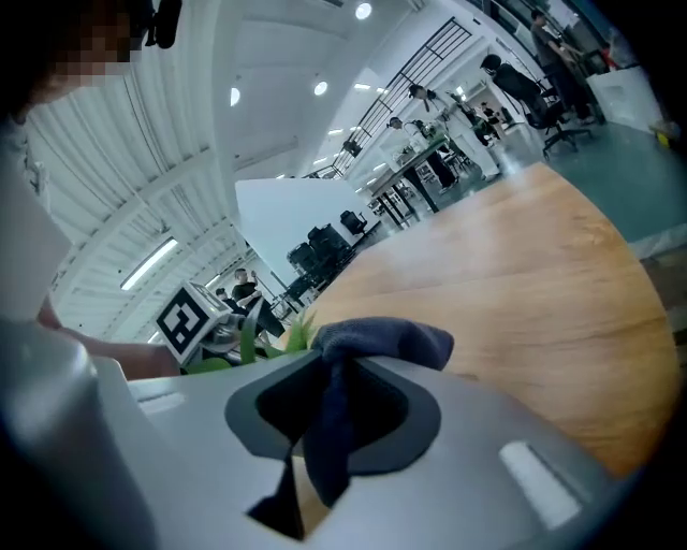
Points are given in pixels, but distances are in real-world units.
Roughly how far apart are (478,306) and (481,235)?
0.199 meters

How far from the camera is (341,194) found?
514.9cm

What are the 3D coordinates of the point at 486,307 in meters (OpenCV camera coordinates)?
(0.191, 0.048, 0.166)

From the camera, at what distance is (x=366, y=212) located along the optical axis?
5.465 metres

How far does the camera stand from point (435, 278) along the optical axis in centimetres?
30.0

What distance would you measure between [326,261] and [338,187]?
11.397 feet

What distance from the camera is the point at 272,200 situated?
373.0cm

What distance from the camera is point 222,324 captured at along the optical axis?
16.5 cm

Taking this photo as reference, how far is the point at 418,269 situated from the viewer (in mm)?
380

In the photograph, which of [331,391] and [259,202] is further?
[259,202]

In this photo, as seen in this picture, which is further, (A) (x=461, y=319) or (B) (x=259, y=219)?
(B) (x=259, y=219)

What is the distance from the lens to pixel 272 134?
4893mm

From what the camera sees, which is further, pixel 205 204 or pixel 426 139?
pixel 205 204

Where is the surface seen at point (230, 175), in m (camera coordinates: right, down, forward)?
(-1.585, -1.381, 1.889)

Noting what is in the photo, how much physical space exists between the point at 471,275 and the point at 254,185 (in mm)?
4698

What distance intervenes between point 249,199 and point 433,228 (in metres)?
4.125

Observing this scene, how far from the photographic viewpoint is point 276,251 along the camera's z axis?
11.208ft

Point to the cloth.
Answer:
(379, 342)
